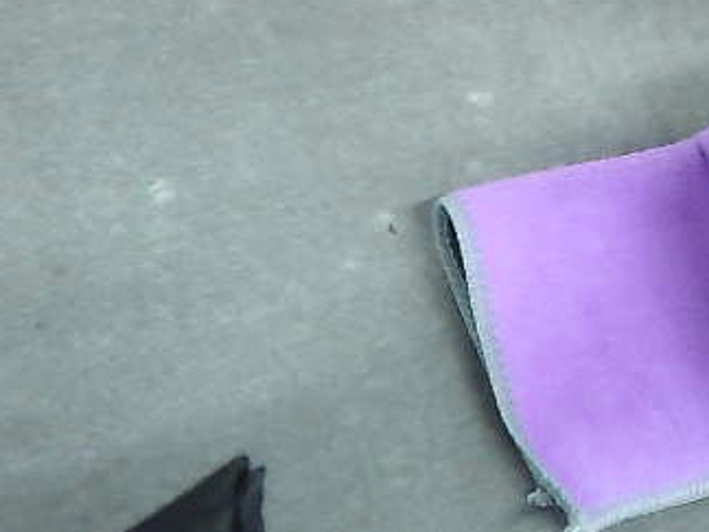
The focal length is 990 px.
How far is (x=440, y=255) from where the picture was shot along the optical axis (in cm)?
35.8

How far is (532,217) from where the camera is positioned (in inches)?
13.56

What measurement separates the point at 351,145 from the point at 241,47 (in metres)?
0.059

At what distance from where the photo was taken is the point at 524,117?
390 millimetres

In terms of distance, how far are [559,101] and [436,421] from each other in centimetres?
14.4

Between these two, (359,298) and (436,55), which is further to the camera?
(436,55)

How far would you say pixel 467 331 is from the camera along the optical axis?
0.350 metres

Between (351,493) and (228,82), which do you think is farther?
(228,82)

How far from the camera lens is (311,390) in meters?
0.336

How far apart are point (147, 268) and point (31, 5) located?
0.117m

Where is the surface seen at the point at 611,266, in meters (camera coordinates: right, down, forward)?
(0.091, 0.000, 0.346)

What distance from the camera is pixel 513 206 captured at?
1.130 feet

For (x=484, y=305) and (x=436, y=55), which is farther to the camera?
(x=436, y=55)

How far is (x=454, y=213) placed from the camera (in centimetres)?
34.0

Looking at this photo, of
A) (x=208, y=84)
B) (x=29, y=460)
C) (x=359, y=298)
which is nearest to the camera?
(x=29, y=460)

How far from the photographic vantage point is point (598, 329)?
0.339 metres

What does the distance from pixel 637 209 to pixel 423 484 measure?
12.6 centimetres

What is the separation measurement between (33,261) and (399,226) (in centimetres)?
12.2

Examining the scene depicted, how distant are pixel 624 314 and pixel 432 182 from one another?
88 mm

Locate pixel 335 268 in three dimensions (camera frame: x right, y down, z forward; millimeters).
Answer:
(-6, 1, 356)

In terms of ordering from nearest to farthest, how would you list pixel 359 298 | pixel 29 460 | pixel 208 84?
1. pixel 29 460
2. pixel 359 298
3. pixel 208 84

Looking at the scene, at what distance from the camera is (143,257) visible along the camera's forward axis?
0.352m

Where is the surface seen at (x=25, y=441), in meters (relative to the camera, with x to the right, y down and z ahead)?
(-0.098, 0.053, 0.323)
